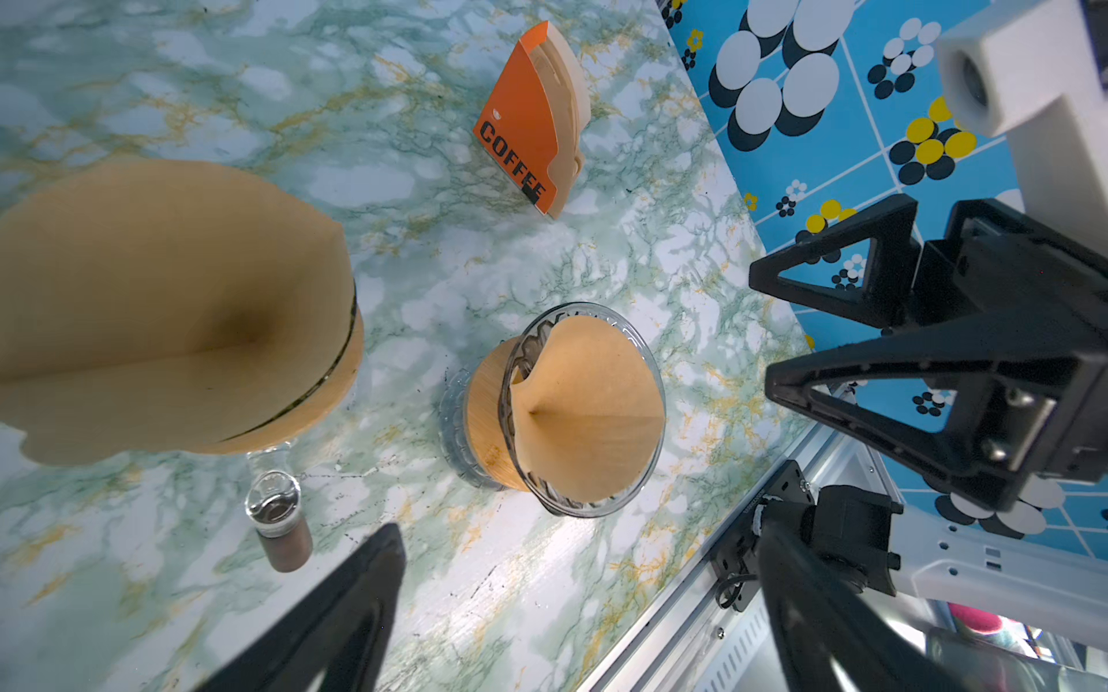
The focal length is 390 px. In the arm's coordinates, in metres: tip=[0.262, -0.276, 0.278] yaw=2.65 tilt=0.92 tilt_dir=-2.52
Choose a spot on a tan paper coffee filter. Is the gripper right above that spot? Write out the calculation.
Tan paper coffee filter: pixel (179, 311)
Spot straight below the gripper: (407, 487)
Offset right in the picture ≈ -0.117 m
Offset up in the picture ≈ 0.073 m
Picture right, in the arm's axes = (cos(yaw), sin(yaw)) = (cos(2.65), sin(2.65)) = (-0.882, 0.472)
Picture up, in the arm's axes = (-sin(yaw), cos(yaw)) = (-0.472, -0.882)
Move = offset right * picture right + offset up * picture up = -0.117 * (-0.882, 0.472) + 0.073 * (-0.472, -0.882) = (0.069, -0.120) m
New position = tip + move = (0.262, -0.276) + (0.069, -0.120) = (0.331, -0.396) m
Distance to move = sqrt(0.069^2 + (-0.120)^2) = 0.138 m
Lined up (within 0.02 m)? 0.138 >= 0.02, so no
